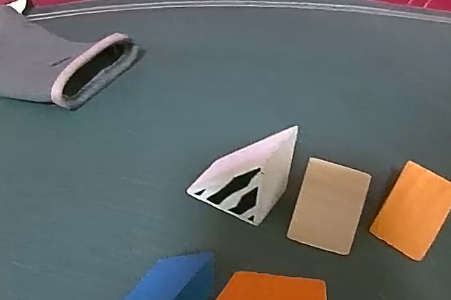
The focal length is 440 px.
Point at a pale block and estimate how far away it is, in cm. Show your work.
Pixel: (330, 216)
Endpoints: (317, 248), (341, 165)
Span in pixels = √((341 − 317)² + (248 − 165)²) = 86 px
Real span ≈ 3.9 cm
Depth = focal length × real span ÷ span in pixels = 440 × 3.9 ÷ 86 = 20.0 cm
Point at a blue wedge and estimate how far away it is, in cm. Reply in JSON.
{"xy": [173, 286], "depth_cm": 15.3}
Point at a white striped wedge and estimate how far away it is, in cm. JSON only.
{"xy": [251, 182], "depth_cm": 18.9}
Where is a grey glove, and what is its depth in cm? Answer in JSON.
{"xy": [26, 61], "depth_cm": 27.0}
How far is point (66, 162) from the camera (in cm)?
22.3
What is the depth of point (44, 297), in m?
0.165
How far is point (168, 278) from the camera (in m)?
0.161
